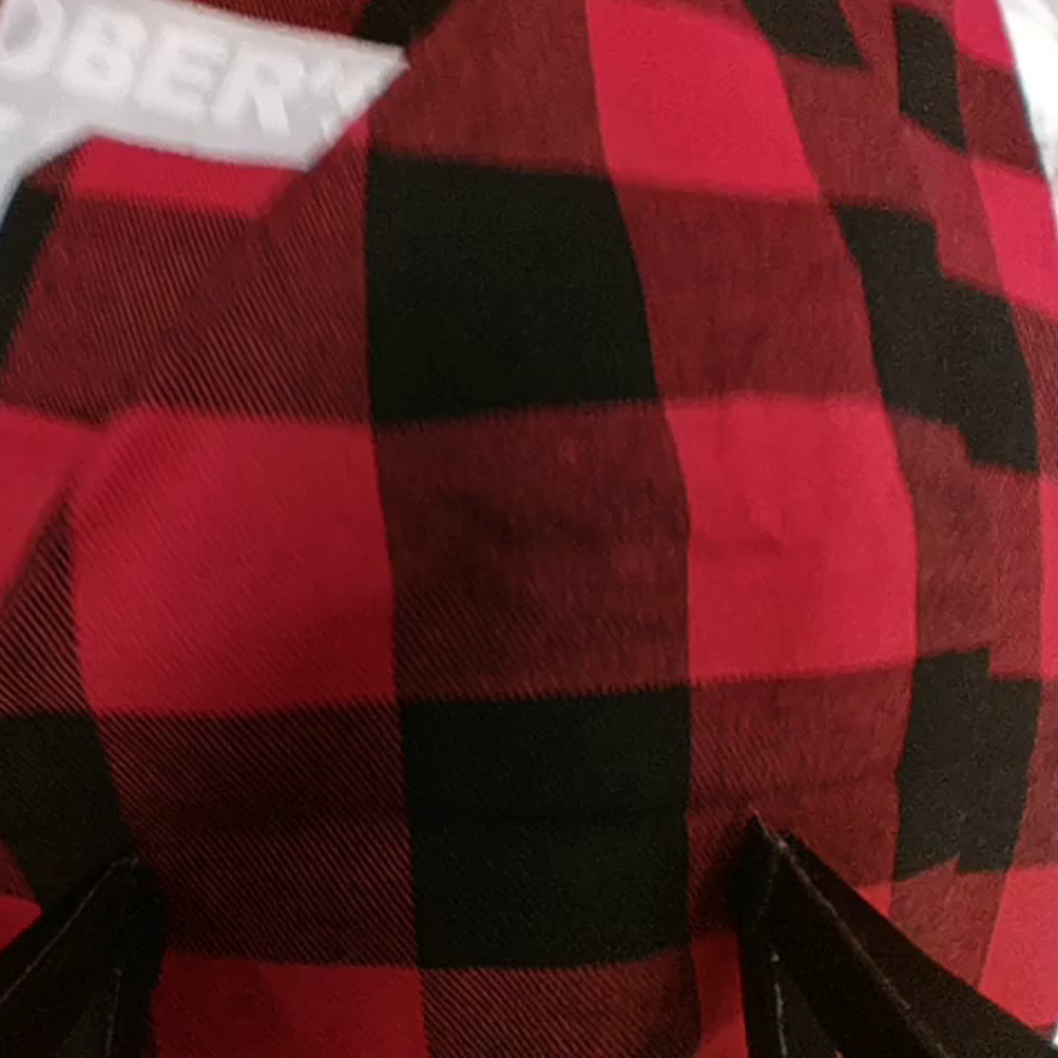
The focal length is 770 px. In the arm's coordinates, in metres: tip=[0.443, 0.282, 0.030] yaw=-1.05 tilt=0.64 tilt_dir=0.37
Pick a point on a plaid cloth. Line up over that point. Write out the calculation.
Plaid cloth: pixel (454, 516)
Going straight down, the gripper lands at: (432, 906)
Gap right in the picture ≈ 0.003 m
Gap up in the picture ≈ 0.053 m
Picture right, in the arm's axes = (cos(yaw), sin(yaw)) = (cos(-1.05), sin(-1.05)) = (0.498, -0.867)
Picture up, in the arm's axes = (-sin(yaw), cos(yaw)) = (0.867, 0.498)
Move = gap right × picture right + gap up × picture up = 0.003 × (0.498, -0.867) + 0.053 × (0.867, 0.498) = (0.047, 0.024) m
New position = tip + move = (0.443, 0.282) + (0.047, 0.024) = (0.490, 0.306) m
Length of the move = √(0.047² + 0.024²) = 0.053 m
Lined up already (within 0.02 m)? 0.053 ≥ 0.02, so no
